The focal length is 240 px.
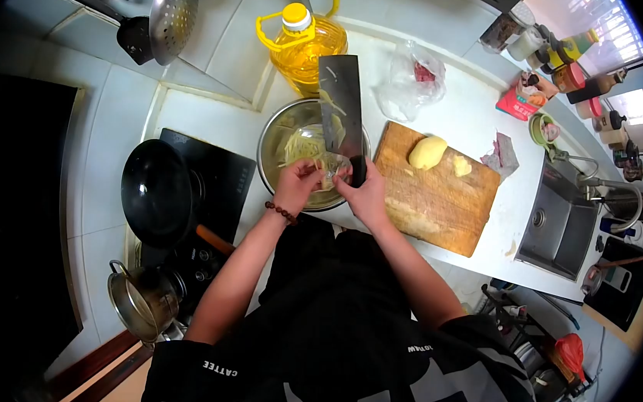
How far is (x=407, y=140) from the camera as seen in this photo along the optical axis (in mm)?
598

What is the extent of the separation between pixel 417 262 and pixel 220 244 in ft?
1.437

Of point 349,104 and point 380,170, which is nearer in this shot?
point 349,104

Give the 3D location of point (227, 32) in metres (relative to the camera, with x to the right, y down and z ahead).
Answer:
(-0.192, -0.348, 0.372)

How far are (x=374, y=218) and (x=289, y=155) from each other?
0.341 meters

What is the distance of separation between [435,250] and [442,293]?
293 mm

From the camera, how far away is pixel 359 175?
0.427 meters

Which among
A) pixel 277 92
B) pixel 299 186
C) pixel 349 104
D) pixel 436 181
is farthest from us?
pixel 277 92

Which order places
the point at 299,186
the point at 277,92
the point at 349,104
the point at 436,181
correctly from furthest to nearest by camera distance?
the point at 277,92, the point at 436,181, the point at 299,186, the point at 349,104

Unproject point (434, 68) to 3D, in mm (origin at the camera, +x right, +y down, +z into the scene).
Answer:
(277, -317, 460)

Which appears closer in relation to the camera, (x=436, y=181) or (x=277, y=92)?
(x=436, y=181)

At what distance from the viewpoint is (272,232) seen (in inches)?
15.65

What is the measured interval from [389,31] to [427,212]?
0.544 meters

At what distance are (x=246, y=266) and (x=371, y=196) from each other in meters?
0.247

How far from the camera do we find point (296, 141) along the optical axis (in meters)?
0.651

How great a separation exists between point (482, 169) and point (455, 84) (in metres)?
0.267

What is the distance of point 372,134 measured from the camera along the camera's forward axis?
25.07 inches

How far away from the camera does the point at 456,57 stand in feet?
1.742

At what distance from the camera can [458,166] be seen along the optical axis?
581mm

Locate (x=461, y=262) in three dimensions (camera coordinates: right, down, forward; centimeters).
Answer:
(42.2, 18.5, 60.6)

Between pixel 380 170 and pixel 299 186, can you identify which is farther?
pixel 380 170

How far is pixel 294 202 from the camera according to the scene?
413mm

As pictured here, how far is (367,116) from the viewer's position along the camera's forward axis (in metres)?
0.628
